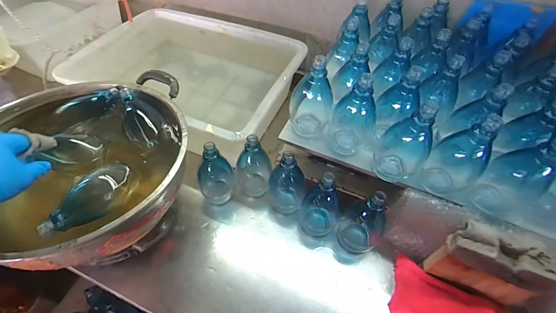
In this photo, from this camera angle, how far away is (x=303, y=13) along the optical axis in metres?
0.746

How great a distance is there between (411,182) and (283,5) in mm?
565

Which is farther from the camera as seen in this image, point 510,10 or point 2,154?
point 510,10

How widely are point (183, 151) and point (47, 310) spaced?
103.1cm

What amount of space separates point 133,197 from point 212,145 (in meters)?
0.152

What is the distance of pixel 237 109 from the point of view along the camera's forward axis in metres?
0.698

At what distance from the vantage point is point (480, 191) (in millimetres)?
462

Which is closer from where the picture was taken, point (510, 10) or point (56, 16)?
point (510, 10)

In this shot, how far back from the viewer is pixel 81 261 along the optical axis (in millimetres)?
338

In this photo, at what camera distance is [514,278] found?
1.290 ft

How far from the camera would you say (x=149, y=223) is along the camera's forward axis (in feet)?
1.251

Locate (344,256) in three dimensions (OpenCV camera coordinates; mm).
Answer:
(123, 187, 520)

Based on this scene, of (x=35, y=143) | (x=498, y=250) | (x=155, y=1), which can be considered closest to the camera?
(x=35, y=143)

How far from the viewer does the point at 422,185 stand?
47.1 cm

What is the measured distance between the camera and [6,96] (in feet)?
2.273

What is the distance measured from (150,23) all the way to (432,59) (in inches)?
29.05

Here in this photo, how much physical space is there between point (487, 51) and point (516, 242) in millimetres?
381

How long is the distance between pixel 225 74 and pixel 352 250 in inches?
21.61

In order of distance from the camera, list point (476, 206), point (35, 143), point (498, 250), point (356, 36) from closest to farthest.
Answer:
point (35, 143), point (498, 250), point (476, 206), point (356, 36)

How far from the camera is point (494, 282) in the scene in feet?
1.389

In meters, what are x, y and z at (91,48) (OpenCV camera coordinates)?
(-0.454, -0.261, 0.667)

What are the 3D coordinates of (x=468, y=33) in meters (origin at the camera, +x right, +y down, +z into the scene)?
(0.343, -0.222, 0.524)

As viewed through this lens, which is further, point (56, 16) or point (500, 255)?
point (56, 16)
